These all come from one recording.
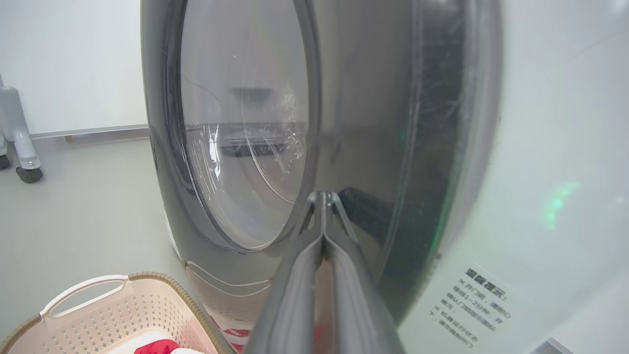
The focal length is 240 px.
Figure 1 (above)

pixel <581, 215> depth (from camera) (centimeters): 7.8
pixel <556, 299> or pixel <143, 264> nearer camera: pixel <556, 299>
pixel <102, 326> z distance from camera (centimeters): 38.6
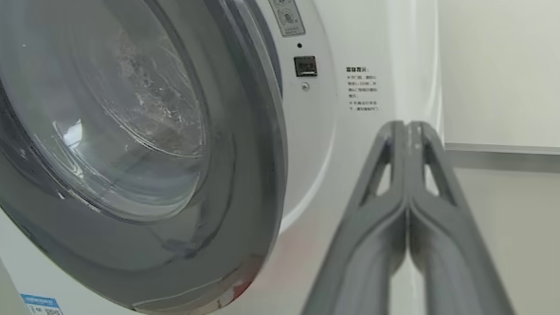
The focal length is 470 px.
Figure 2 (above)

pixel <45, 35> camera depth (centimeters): 56.9
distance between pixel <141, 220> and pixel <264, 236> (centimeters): 20.4
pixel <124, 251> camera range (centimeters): 56.1
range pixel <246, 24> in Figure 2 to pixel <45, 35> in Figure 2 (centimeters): 32.0
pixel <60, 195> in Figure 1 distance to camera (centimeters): 63.4
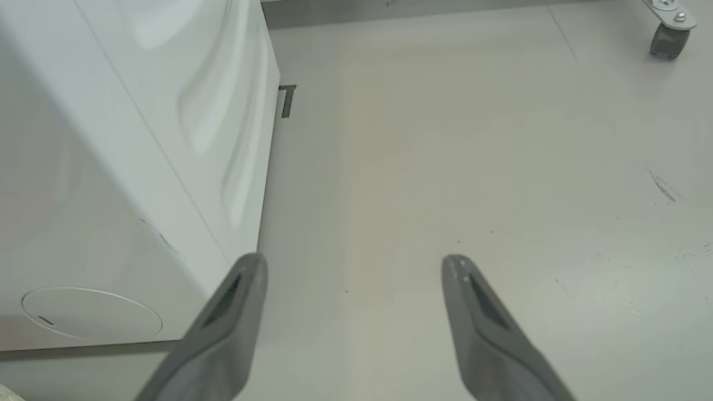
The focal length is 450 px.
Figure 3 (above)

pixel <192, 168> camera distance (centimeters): 33.1
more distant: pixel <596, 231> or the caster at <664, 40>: caster at <664, 40>
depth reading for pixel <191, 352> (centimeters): 7.4
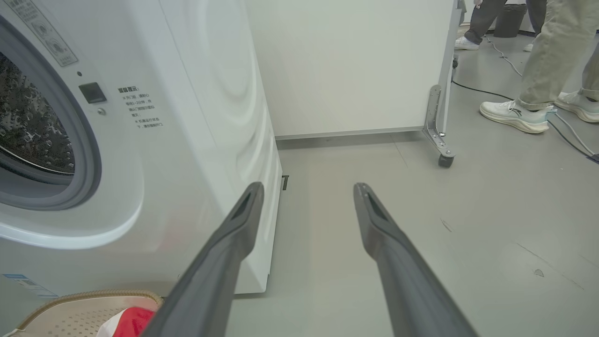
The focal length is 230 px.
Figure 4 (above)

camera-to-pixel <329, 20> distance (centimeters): 65.5
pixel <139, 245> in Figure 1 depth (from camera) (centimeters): 58.3
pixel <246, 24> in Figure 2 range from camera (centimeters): 35.1
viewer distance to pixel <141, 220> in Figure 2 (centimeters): 55.2
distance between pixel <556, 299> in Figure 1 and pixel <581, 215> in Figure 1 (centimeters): 3.4
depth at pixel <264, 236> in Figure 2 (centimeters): 39.6
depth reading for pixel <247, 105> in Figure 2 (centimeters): 34.5
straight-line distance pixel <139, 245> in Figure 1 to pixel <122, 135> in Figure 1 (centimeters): 59.5
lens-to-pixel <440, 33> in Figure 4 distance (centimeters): 65.9
